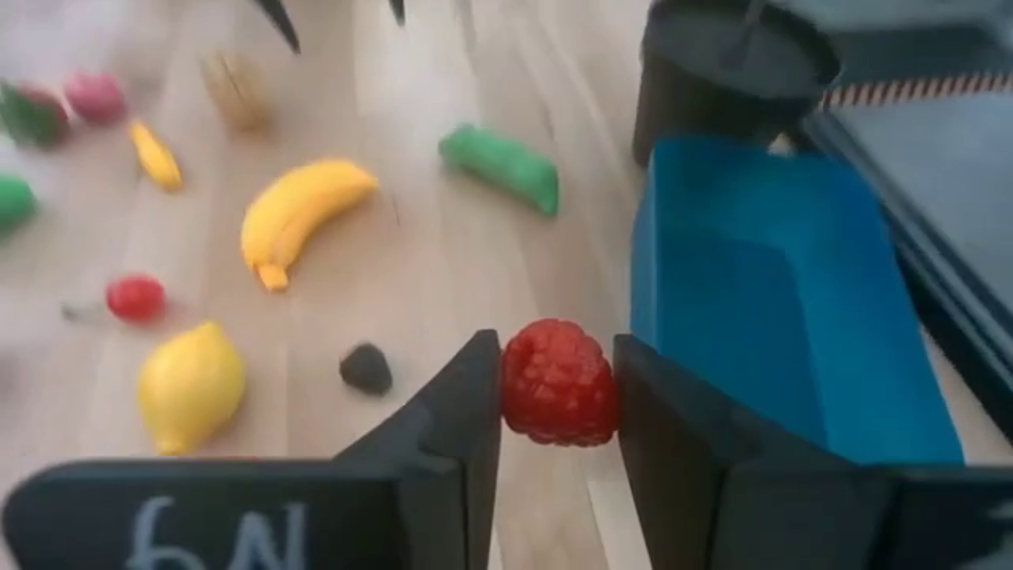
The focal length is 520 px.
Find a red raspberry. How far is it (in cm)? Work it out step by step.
Position in the image: (557, 382)
Opposite edges: (560, 320), (560, 444)
Apparent size = 444 - 320 = 124 px
Real size ≈ 2.4 cm
Distance = focal length · real size / apparent size = 520 · 2.4 / 124 = 10.1 cm
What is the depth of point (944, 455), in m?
0.21
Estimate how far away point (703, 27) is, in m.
0.34
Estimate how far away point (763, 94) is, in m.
0.28
